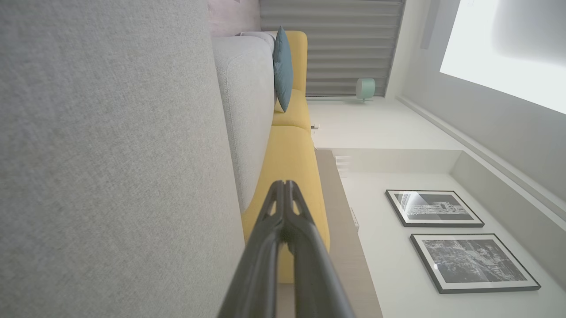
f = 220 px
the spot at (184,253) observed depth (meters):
0.25
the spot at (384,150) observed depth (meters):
2.10
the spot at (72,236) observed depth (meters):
0.12
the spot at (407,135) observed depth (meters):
2.35
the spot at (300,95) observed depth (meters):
2.57
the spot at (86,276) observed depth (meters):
0.13
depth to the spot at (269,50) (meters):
1.37
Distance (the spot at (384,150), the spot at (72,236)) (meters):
2.28
